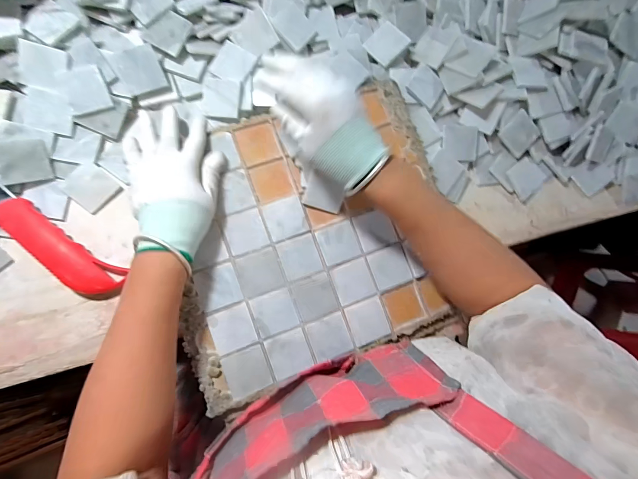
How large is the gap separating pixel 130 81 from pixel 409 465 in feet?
1.605

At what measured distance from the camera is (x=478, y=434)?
201mm

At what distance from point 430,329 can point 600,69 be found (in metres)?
0.428

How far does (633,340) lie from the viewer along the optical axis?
2.807 ft

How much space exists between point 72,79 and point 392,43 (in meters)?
0.411

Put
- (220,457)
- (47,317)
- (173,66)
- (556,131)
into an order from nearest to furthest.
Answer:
(220,457), (47,317), (173,66), (556,131)

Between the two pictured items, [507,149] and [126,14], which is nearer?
[126,14]

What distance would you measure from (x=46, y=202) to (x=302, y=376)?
14.54 inches

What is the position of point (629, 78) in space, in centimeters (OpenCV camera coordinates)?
(45.2, -23.4, 46.7)

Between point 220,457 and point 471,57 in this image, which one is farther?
point 471,57

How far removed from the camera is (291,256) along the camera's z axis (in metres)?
0.394

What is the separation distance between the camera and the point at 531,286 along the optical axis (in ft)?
1.011

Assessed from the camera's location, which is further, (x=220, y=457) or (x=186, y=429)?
(x=186, y=429)

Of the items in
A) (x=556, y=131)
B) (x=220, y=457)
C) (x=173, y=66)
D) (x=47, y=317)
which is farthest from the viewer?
(x=556, y=131)

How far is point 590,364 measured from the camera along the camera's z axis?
210mm

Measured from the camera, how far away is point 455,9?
0.462 m

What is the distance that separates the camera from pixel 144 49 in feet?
1.273

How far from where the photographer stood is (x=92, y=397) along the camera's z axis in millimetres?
274

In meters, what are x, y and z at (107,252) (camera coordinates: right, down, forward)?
(-0.261, 0.016, 0.397)

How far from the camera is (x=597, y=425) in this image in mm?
189

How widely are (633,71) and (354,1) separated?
1.366 feet

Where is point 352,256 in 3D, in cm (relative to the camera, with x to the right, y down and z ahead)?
(4.3, 2.1, 40.6)

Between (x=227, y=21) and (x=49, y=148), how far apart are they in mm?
276
